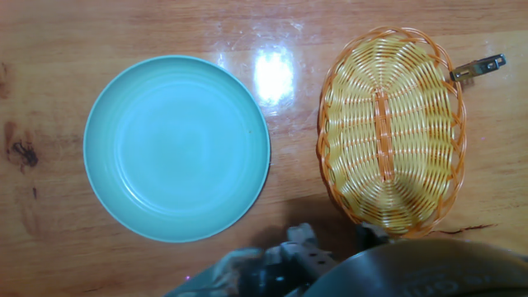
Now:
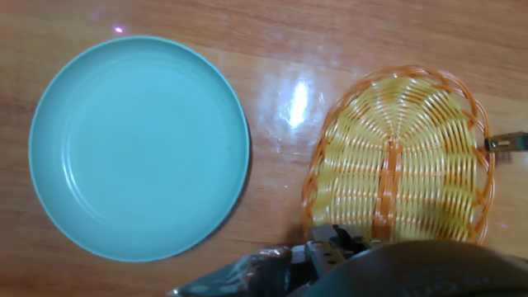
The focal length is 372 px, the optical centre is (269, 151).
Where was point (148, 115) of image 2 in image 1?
[175, 120]
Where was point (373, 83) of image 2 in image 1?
[353, 50]
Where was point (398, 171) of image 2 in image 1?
[388, 114]
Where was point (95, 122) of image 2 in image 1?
[133, 137]
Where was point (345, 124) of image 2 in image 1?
[338, 88]
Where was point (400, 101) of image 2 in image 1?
[377, 59]
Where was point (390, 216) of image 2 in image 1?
[390, 151]
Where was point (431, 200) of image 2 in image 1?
[419, 130]
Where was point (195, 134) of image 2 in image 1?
[218, 127]
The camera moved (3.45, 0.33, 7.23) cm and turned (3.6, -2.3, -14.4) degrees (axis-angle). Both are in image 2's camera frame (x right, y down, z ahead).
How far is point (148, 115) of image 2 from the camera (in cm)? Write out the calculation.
In image 1: (175, 120)
Lens distortion: small
Corrected for the turn = (175, 120) rotated by (-3.6, 2.3, 14.4) degrees = (199, 123)
Parallax in x = 199 − 148 = 51 px
Pixels from centre = 199 − 269 = -70 px
Depth = (focal length × move right − pixels from centre × move ahead) ÷ parallax = (372 × 3.45 − (-70) × 7.23) ÷ 51 = (1283.4 − (-506.1)) ÷ 51 = 1789.5 ÷ 51 = 35.1 cm
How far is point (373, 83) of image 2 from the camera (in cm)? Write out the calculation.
In image 1: (353, 50)
Lens distortion: small
Corrected for the turn = (353, 50) rotated by (-3.6, 2.3, 14.4) degrees = (387, 99)
Parallax in y = 99 − 83 = 16 px
Pixels from centre = 99 − 151 = -52 px
Depth = (focal length × move down − pixels from centre × move ahead) ÷ parallax = (372 × 0.33 − (-52) × 7.23) ÷ 16 = (122.76 − (-375.96)) ÷ 16 = 498.72 ÷ 16 = 31.2 cm
